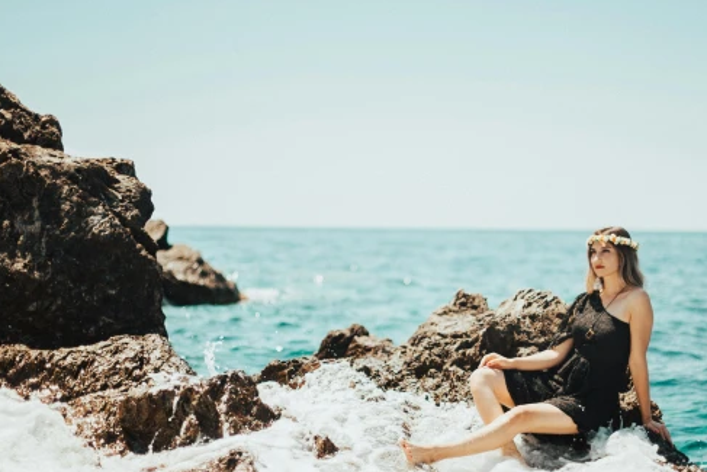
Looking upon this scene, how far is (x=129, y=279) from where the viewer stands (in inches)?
322

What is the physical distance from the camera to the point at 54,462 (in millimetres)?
5895

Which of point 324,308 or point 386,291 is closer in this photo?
point 324,308

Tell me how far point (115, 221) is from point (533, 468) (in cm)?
506

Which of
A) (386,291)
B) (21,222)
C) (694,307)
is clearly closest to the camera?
(21,222)

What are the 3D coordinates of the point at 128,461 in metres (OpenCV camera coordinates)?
(-1.78, 1.80, 5.92)

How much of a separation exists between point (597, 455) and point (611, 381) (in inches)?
26.8

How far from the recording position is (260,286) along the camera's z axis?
34150mm

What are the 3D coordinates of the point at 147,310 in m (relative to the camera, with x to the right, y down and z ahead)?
(-2.27, 0.83, 8.30)

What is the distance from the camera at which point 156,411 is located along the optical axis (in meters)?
6.23

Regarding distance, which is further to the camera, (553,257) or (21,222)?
(553,257)

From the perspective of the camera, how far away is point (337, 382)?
327 inches

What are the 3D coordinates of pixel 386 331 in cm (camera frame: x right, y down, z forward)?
(93, 264, 1985)

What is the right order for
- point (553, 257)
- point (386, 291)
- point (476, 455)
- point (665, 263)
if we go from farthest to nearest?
point (553, 257) > point (665, 263) > point (386, 291) > point (476, 455)

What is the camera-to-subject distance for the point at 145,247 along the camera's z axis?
8.58m

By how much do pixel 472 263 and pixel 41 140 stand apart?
1899 inches

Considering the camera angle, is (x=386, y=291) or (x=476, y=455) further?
(x=386, y=291)

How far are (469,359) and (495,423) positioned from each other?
2128 millimetres

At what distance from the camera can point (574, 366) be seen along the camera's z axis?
254 inches

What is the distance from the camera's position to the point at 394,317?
2302 cm

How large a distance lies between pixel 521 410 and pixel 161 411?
3044 mm

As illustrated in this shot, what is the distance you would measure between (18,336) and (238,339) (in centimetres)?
1015

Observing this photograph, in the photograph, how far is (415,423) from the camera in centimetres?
717
